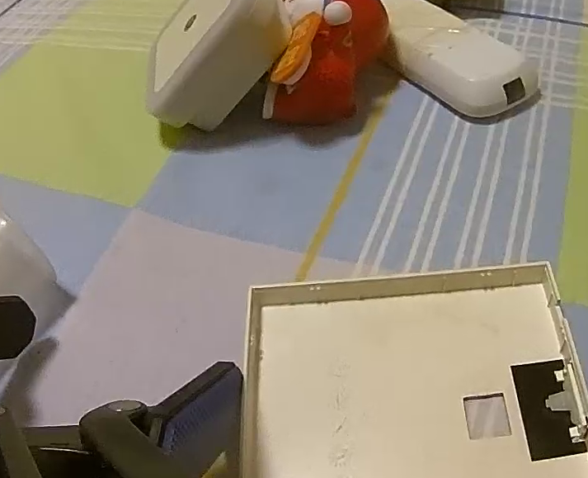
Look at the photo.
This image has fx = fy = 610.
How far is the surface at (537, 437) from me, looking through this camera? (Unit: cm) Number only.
12.7
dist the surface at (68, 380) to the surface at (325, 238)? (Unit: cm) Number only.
9.4
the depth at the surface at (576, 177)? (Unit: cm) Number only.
20.2
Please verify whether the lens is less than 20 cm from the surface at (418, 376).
Yes.
